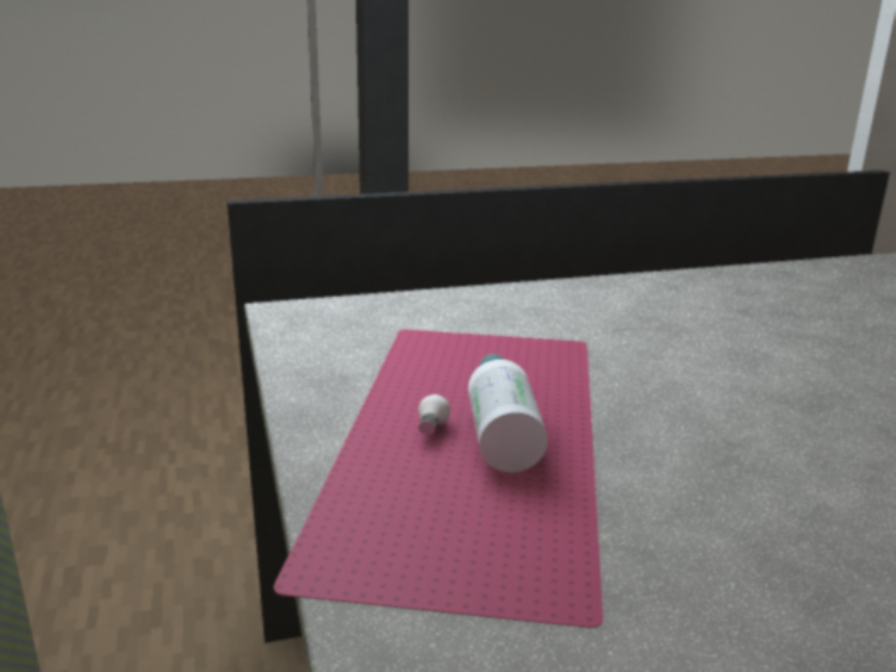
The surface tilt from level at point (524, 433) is 90 deg.
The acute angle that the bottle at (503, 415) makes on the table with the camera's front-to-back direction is 4 deg.
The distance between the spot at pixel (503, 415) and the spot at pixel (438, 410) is 9.9cm.
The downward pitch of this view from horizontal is 23 deg.
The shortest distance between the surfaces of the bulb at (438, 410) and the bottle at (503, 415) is 2.1cm.
